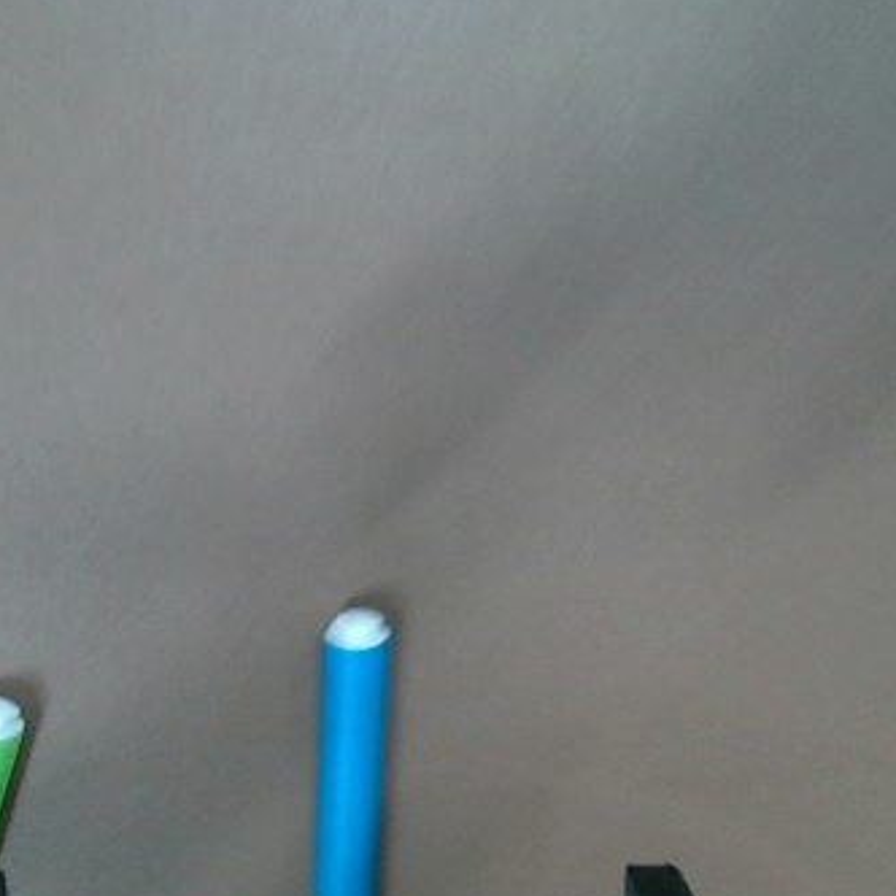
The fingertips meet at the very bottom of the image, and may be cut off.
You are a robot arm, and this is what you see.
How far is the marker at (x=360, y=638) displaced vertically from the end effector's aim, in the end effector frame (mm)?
19 up
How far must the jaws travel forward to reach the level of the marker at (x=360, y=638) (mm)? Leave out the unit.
86
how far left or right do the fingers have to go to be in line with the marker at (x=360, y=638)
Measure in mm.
5 right
